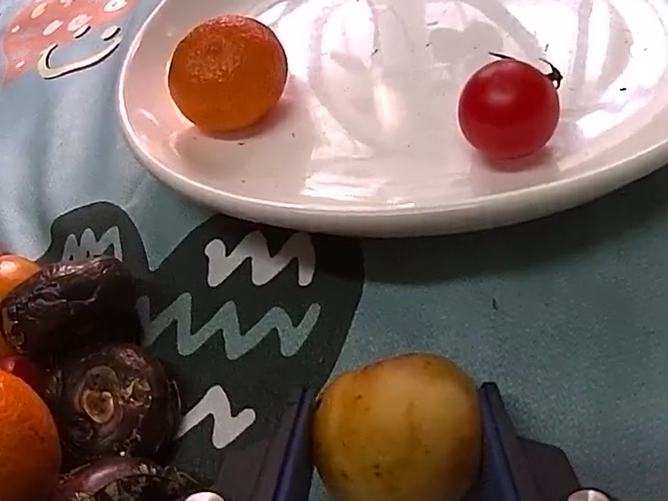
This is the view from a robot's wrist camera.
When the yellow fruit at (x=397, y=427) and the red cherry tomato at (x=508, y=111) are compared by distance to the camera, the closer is the yellow fruit.
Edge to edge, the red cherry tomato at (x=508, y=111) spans 0.030 m.
